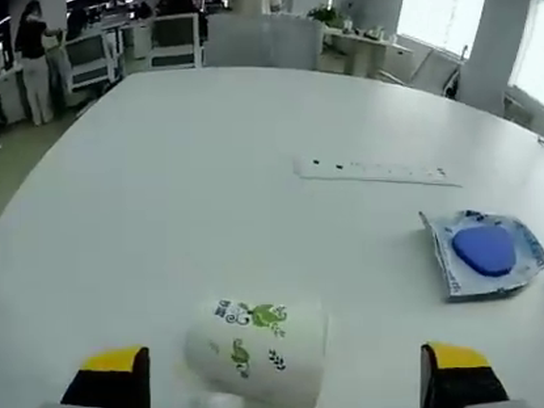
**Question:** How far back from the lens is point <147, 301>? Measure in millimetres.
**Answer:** Estimated at 208 mm.

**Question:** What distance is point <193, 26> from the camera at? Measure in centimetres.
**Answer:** Around 181.9 cm.

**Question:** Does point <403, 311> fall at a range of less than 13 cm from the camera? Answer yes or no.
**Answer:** No

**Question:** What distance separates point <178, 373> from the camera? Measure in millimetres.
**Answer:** Point <178, 373> sits about 166 mm away.

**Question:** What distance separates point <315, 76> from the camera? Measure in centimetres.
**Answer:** Roughly 77.2 cm.

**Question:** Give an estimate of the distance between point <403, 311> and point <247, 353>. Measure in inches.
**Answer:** About 6.2 in apart.

